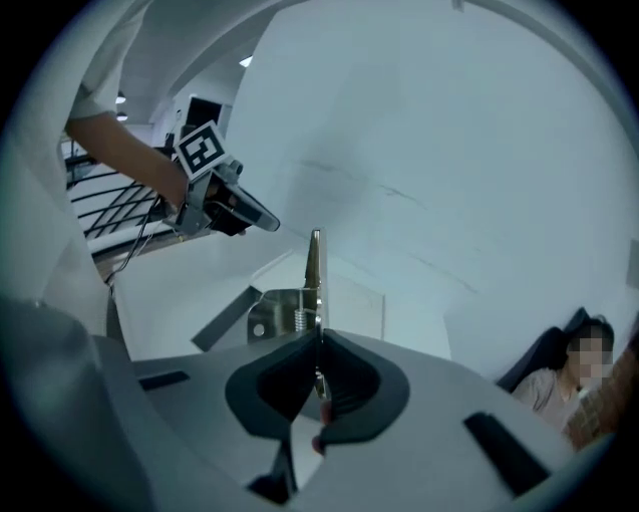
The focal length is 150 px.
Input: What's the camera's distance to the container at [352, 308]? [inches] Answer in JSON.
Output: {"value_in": 10.5}
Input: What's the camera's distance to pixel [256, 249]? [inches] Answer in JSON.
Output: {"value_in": 18.1}
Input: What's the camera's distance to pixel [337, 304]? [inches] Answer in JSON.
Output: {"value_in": 10.4}
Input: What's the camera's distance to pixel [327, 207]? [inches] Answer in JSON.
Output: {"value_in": 21.5}
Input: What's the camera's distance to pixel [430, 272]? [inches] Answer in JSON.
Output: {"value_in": 17.1}
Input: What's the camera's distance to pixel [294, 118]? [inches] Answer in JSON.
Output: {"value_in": 19.3}
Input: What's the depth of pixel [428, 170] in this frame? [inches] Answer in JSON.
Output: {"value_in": 13.9}
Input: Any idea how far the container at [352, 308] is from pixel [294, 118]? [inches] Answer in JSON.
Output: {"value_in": 28.0}
